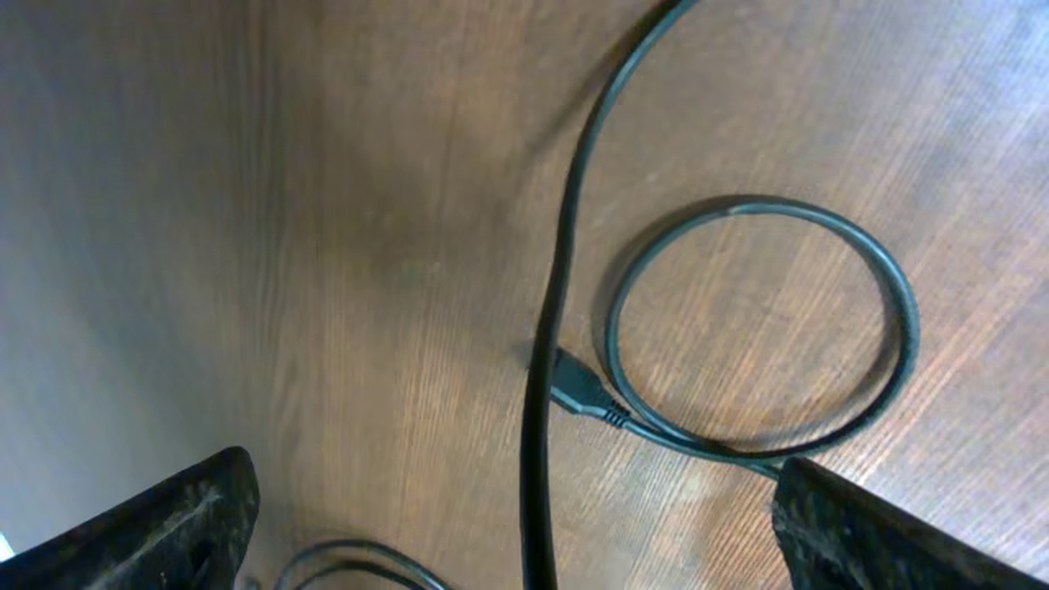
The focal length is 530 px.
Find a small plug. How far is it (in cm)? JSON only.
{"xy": [581, 394], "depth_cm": 24.6}
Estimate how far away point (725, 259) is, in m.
0.201
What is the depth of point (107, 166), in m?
0.272
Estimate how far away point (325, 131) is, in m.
0.223
